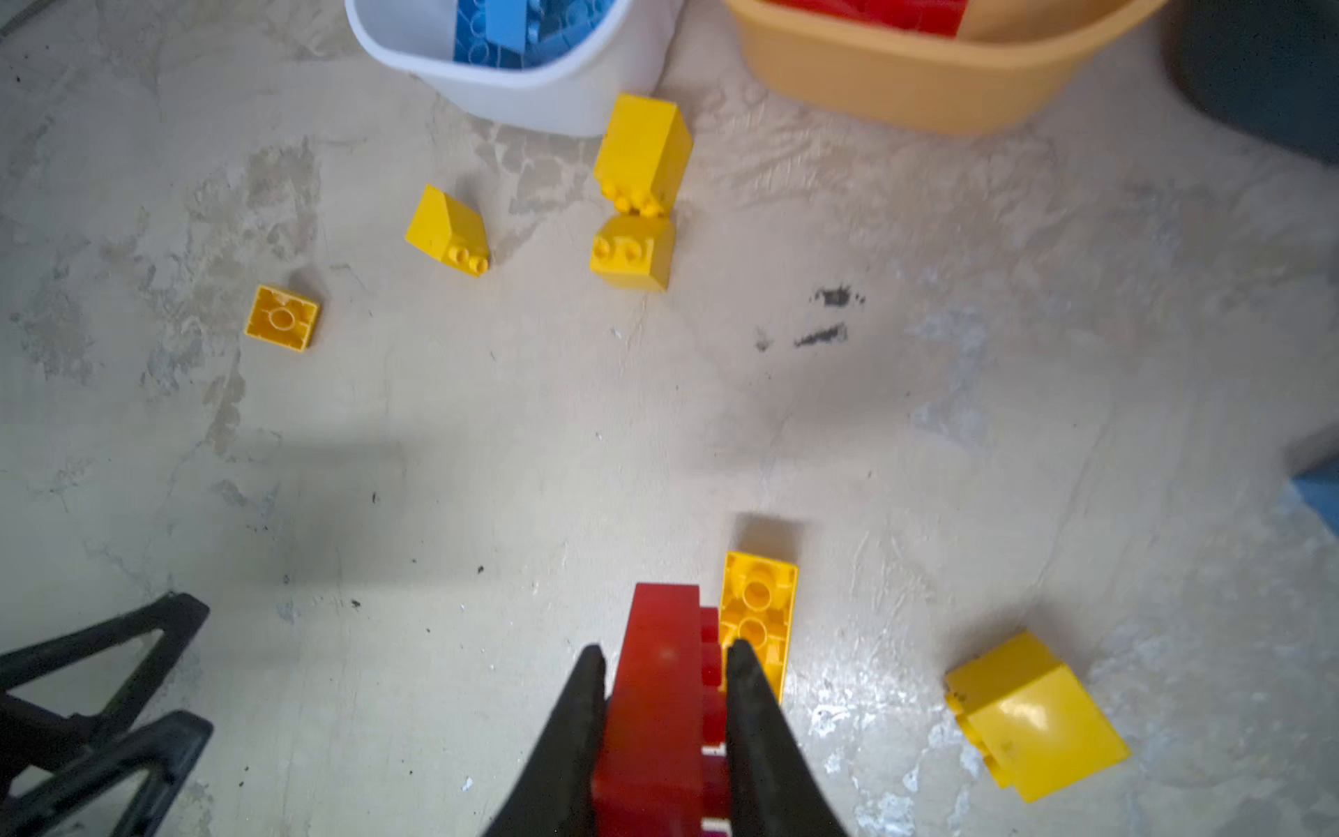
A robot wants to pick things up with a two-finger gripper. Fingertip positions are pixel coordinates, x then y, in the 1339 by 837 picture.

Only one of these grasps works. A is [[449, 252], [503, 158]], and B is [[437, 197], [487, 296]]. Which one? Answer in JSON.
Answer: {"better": "B", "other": "finger_hits_object"}

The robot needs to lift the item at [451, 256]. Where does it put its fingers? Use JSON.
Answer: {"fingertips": [[449, 285], [487, 196]]}

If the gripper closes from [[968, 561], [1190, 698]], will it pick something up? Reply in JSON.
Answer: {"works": false, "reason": "slips"}

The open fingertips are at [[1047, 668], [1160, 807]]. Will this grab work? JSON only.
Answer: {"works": false, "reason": "finger_hits_object"}

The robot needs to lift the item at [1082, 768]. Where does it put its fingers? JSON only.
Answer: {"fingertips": [[932, 764], [1098, 631]]}

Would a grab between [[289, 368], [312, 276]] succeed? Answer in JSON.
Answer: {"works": true}

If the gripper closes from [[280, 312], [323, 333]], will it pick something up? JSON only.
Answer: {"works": true}

